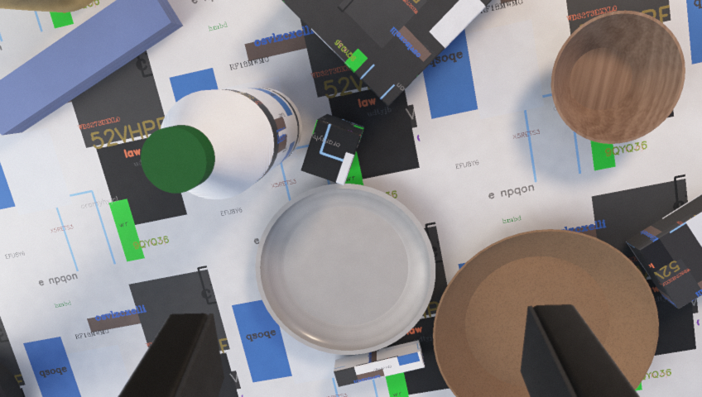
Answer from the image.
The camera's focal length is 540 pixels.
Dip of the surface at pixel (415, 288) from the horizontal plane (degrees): 24
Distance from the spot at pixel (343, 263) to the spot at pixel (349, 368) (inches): 3.4
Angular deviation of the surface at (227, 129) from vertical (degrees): 25
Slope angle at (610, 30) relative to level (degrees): 55
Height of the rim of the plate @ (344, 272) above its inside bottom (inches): 0.4
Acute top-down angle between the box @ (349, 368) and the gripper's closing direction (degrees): 14
